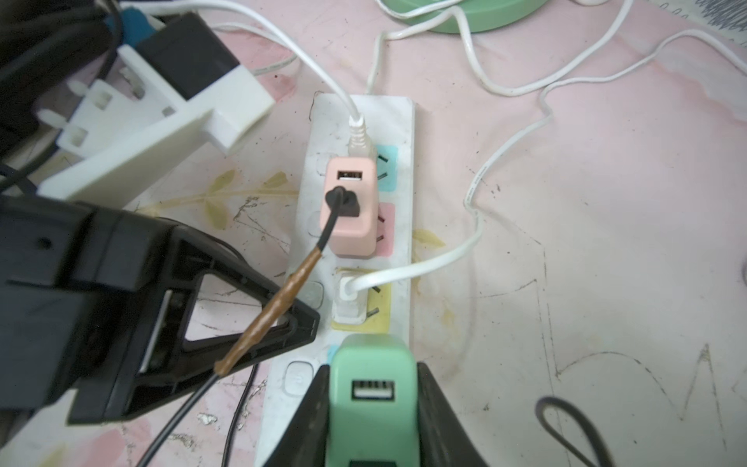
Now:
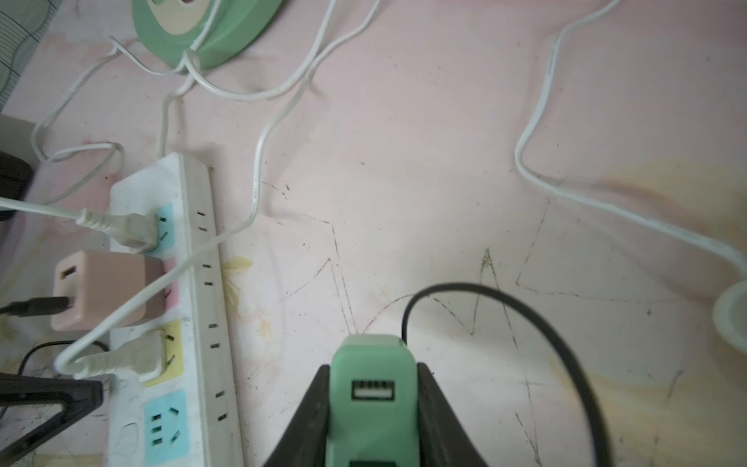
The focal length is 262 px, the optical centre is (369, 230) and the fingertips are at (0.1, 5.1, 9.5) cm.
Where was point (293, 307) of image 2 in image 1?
[486, 310]
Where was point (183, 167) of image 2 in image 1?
[414, 117]
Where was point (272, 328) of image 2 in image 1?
[457, 322]
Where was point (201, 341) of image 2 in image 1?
[409, 306]
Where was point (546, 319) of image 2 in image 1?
out of view
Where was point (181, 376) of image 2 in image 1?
[384, 334]
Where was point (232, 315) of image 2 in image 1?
[413, 288]
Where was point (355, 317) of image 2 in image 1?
[555, 350]
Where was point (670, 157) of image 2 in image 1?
out of view
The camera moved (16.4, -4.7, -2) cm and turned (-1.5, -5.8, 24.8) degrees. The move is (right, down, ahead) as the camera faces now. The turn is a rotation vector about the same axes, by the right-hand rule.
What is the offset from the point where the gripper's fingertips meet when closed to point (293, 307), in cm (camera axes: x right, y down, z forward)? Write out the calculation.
Match in image 1: (486, 310)
Lens distortion: small
With the camera's turn undone = (486, 310) rotated by (1.5, 5.8, -24.8) degrees = (541, 242)
Parallax in x = 541 - 293 = 248 px
Pixels from centre = 541 - 369 = 172 px
Depth = (focal length · move right - pixels from centre · move ahead) / parallax = (262 · 16.4 - 172 · (-2)) / 248 = (4296.8 - (-344)) / 248 = 4640.8 / 248 = 18.7 cm
Right of the camera ≈ -5.4 cm
Down from the camera ≈ 5.1 cm
From the fingertips = (right, down, depth) - fingertips = (-5.4, 5.1, 18.7) - (0.1, 5.1, 9.5) = (-5.5, 0.0, 9.2) cm
Between the fingers? no
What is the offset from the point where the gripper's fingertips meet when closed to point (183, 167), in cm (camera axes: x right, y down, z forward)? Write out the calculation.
Match in image 1: (414, 117)
Lens distortion: small
With the camera's turn undone = (414, 117) rotated by (1.5, 5.8, -24.8) degrees = (387, 93)
Parallax in x = 387 - 183 = 204 px
Pixels from centre = 387 - 369 = 18 px
Depth = (focal length · move right - pixels from centre · move ahead) / parallax = (262 · 16.4 - 18 · (-2)) / 204 = (4296.8 - (-36)) / 204 = 4332.8 / 204 = 21.2 cm
Right of the camera ≈ -15.1 cm
Down from the camera ≈ -4.8 cm
From the fingertips = (right, down, depth) - fingertips = (-15.1, -4.8, 21.2) - (0.1, 5.1, 9.5) = (-15.2, -9.9, 11.7) cm
Between the fingers? no
